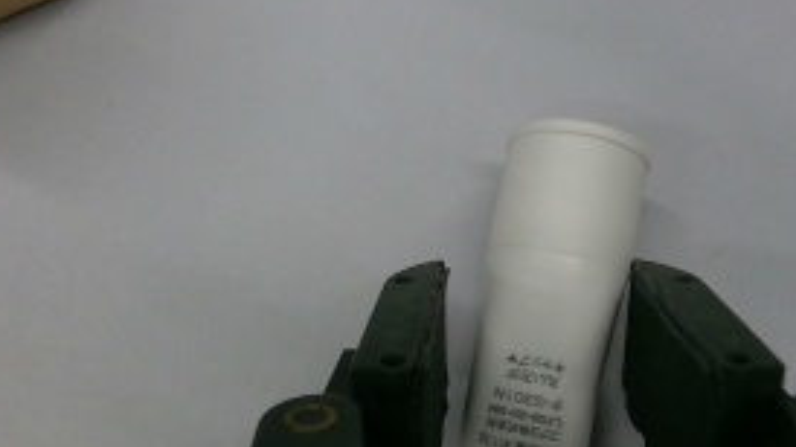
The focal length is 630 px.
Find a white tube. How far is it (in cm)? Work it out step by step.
Position in the image: (567, 207)
Opposite edges: (473, 363), (593, 387)
Span in the image = √((593 - 473)² + (387 - 363)²) = 122 px
True span ≈ 1.8 cm
Distance = focal length × true span / span in the image = 630 × 1.8 / 122 = 9.3 cm
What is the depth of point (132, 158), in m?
0.129
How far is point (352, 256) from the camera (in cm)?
12.2
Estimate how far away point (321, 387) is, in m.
0.117
